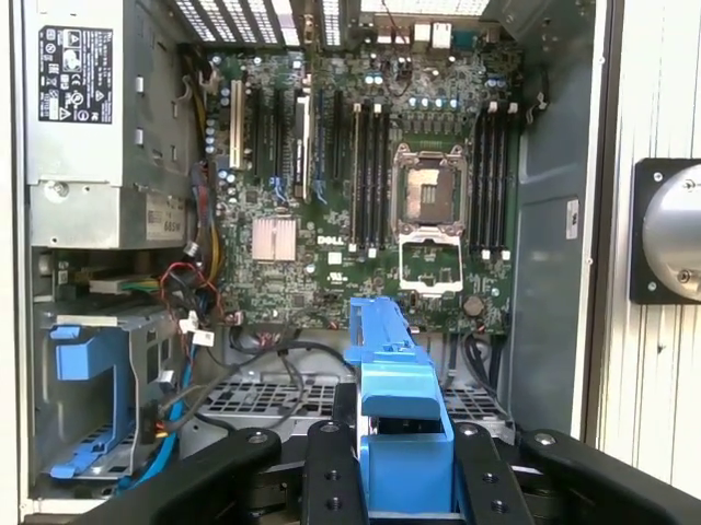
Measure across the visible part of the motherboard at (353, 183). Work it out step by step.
True span ≈ 31.0 cm
Edges: (216, 179), (514, 188)
Span in the image = √((514 - 216)² + (188 - 179)²) = 298 px
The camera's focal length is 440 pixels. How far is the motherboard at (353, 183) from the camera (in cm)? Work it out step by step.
Depth = focal length × true span / span in the image = 440 × 31.0 / 298 = 45.8 cm
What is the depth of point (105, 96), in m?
0.299
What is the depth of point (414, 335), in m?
0.472
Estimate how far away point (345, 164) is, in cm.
44.7
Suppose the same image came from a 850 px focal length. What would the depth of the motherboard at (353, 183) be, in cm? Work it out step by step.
Depth = focal length × true span / span in the image = 850 × 31.0 / 298 = 88.4 cm
